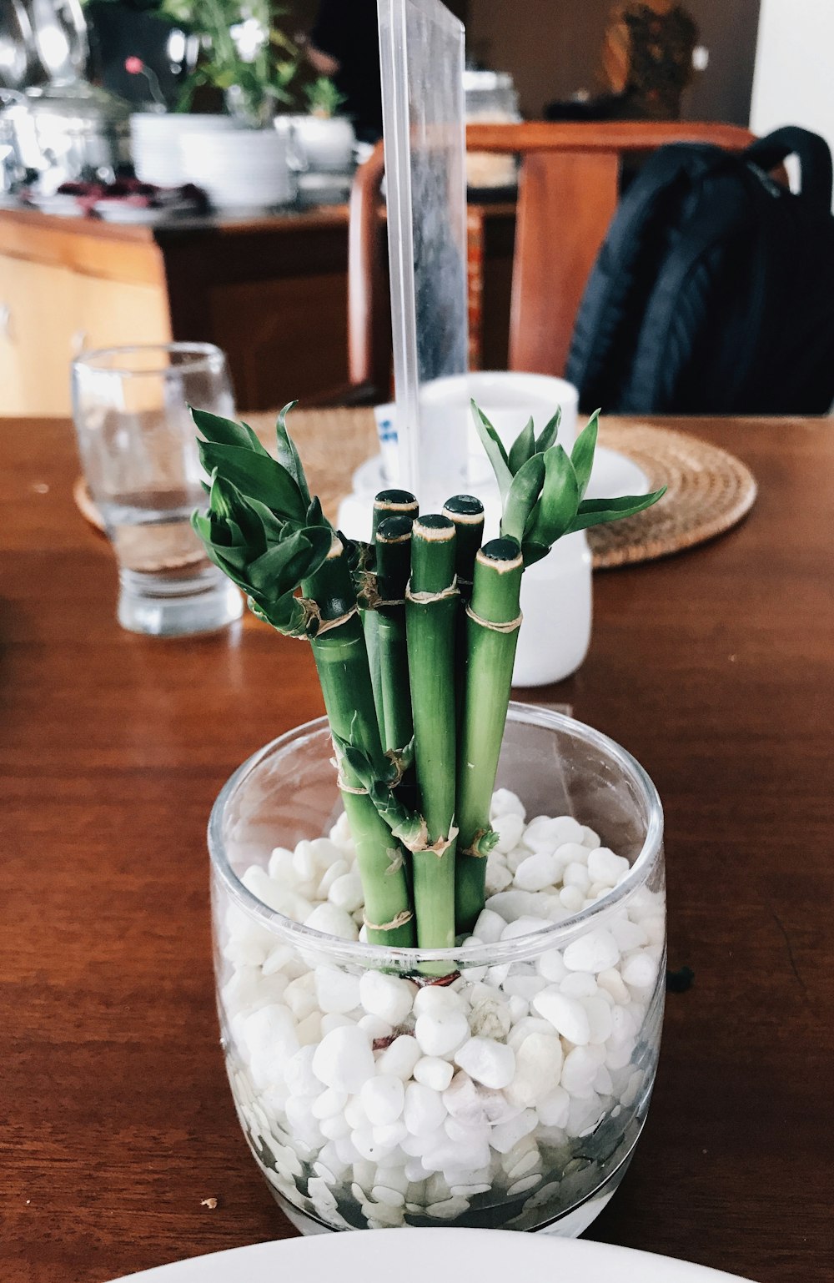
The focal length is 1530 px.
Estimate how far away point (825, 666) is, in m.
0.671
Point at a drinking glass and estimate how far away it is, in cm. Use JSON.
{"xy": [154, 479], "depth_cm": 76.4}
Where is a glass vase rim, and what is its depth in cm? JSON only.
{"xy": [454, 953], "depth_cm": 33.6}
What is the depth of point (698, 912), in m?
0.493
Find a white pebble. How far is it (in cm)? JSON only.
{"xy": [535, 1069], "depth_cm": 35.4}
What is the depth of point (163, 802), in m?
0.566
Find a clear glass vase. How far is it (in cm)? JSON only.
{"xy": [494, 1001], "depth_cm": 35.5}
